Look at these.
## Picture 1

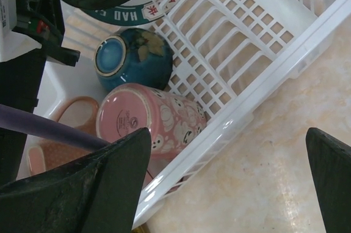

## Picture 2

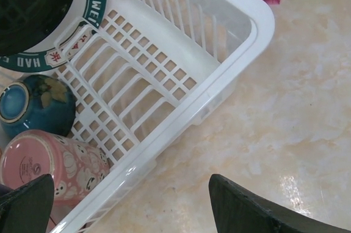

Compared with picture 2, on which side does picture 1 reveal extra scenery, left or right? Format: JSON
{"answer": "left"}
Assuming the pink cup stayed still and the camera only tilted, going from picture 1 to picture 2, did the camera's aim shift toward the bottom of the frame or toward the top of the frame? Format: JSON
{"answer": "toward the top of the frame"}
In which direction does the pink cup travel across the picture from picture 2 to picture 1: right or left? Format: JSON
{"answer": "right"}
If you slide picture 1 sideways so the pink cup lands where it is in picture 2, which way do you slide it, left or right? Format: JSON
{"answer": "left"}
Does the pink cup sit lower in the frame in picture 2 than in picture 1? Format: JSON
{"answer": "yes"}
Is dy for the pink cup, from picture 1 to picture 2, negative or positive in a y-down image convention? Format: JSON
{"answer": "positive"}
